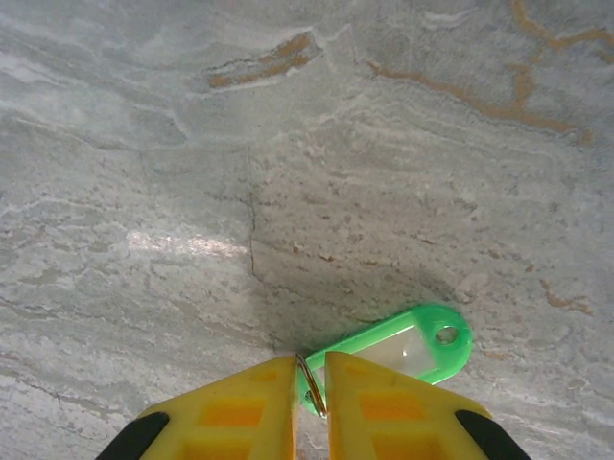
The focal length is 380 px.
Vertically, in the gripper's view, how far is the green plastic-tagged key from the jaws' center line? Up by 4 mm
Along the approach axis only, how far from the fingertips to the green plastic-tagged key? 6 mm
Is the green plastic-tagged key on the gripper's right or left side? Right
